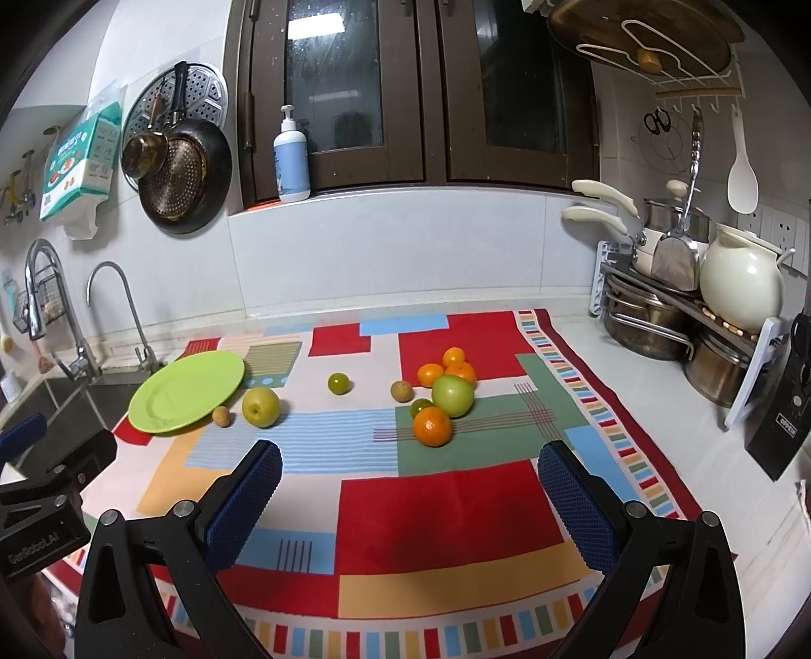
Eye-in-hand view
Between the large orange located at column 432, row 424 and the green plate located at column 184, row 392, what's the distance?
Estimated: 40.0 cm.
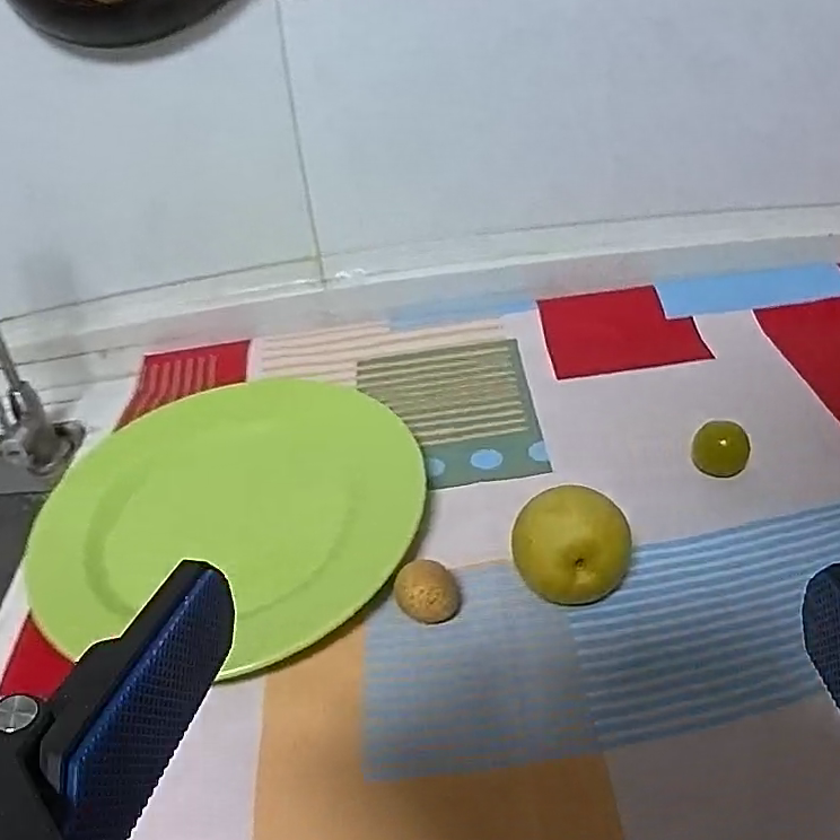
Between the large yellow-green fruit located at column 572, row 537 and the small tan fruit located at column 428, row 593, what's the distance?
Estimated: 6.3 cm.
